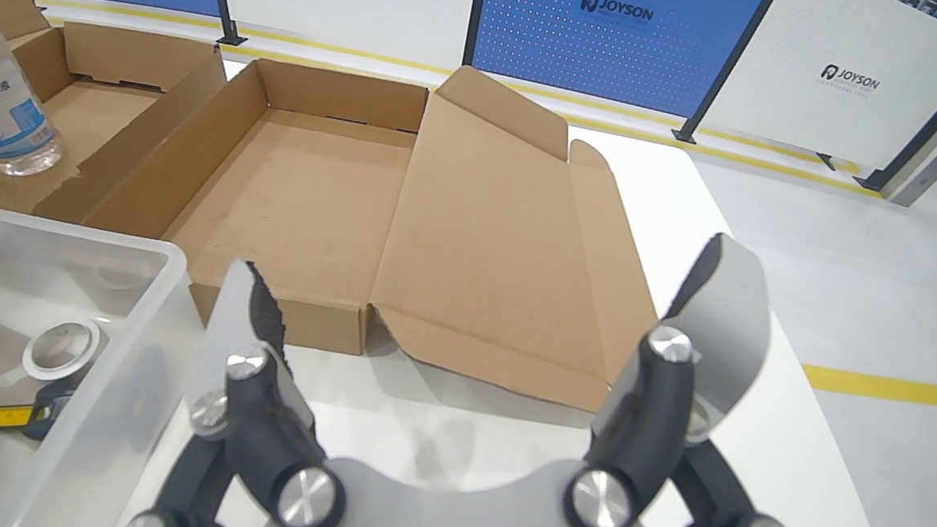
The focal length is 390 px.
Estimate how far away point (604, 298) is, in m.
0.374
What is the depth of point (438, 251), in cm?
31.2
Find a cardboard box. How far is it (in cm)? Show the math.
Location: (489, 245)
Edges: (150, 154), (639, 263)
Apparent span = sqrt((639 - 150)^2 + (263 - 154)^2) = 501 px
True span ≈ 48.3 cm
Distance from the camera = focal length * true span / apparent span = 390 * 48.3 / 501 = 37.6 cm
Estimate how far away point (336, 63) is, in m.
2.301
